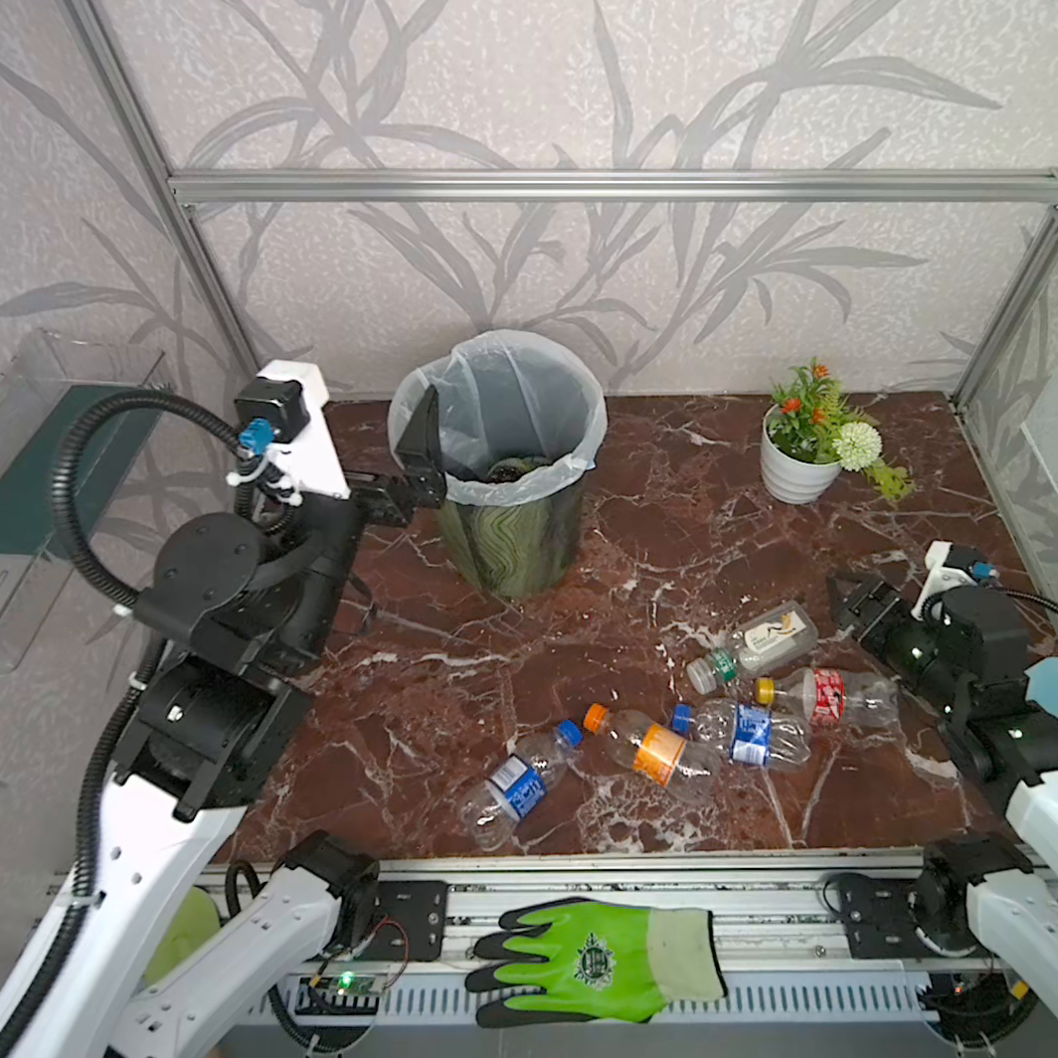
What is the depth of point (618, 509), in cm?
109.1
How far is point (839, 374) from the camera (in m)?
1.252
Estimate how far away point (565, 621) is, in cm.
97.5
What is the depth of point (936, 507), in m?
1.095
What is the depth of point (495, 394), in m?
0.951
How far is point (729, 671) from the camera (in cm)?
88.7
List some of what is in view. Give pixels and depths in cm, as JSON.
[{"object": "white pot with artificial flowers", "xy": [812, 431], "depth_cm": 99.5}]
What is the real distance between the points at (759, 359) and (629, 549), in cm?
41.2
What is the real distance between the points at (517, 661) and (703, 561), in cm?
29.5
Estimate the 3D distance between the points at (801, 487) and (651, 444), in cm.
24.8
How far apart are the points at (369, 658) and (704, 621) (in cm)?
43.8
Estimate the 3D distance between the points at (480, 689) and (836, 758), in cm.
43.4
